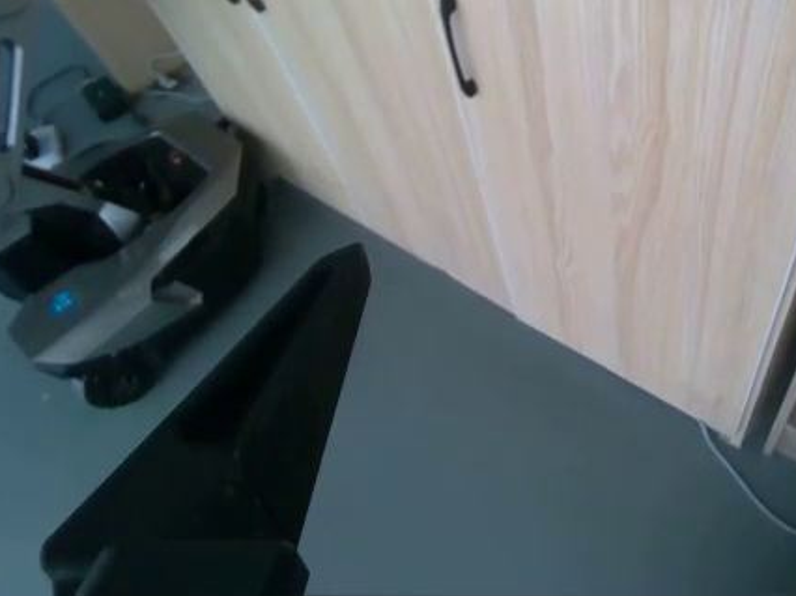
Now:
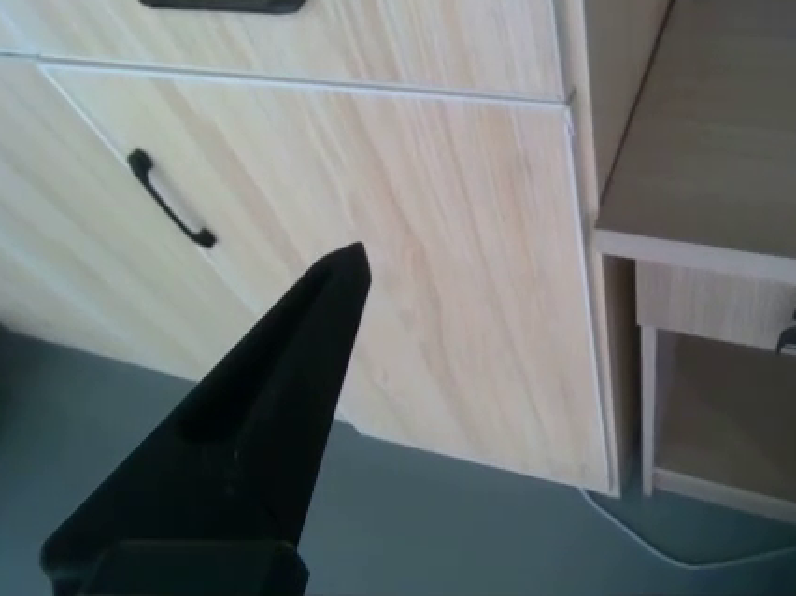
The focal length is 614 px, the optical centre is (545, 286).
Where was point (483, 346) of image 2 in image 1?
[679, 244]
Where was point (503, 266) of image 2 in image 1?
[739, 161]
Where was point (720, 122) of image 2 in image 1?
out of view
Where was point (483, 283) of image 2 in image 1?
[710, 176]
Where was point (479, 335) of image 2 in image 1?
[681, 231]
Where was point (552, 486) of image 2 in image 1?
[675, 418]
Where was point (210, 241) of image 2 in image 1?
[472, 92]
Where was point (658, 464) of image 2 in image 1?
[792, 421]
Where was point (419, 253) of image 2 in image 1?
[662, 134]
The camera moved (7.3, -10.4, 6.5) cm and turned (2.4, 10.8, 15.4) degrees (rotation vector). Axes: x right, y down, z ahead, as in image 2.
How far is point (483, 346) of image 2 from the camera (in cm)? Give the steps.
Same point in image 1: (679, 244)
Lens distortion: small
With the camera's turn undone = (679, 244) rotated by (-2.4, -10.8, -15.4) degrees = (550, 252)
Shift in y = 252 - 346 = -94 px
Pixels from centre = 252 - 286 = -34 px
Depth = (focal length * move down - pixels from centre * move ahead) / shift = (614 * (-10.4) - (-34) * 6.5) / (-94) = (-6385.6 - (-221)) / (-94) = -6164.6 / (-94) = 65.6 cm
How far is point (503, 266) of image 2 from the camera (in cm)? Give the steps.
Same point in image 1: (739, 161)
Lens distortion: small
With the camera's turn undone = (739, 161) rotated by (-2.4, -10.8, -15.4) degrees = (583, 161)
Shift in y = 161 - 266 = -105 px
Pixels from centre = 161 - 286 = -125 px
Depth = (focal length * move down - pixels from centre * move ahead) / shift = (614 * (-10.4) - (-125) * 6.5) / (-105) = (-6385.6 - (-812.5)) / (-105) = -5573.1 / (-105) = 53.1 cm
